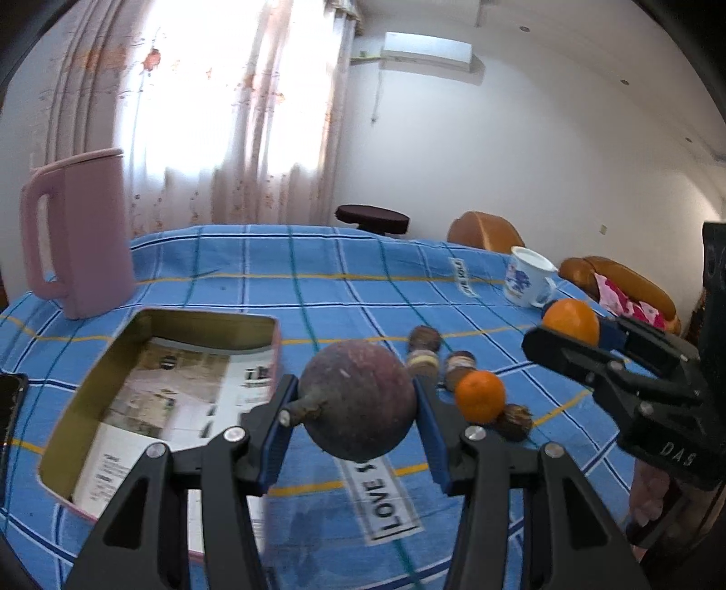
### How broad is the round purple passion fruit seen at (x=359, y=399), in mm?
~47 mm

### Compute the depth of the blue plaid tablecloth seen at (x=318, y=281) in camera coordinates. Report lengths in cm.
~41.3 cm

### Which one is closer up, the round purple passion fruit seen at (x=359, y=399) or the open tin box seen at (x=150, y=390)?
the round purple passion fruit

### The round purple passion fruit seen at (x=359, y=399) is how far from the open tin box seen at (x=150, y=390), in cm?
~20.5 cm

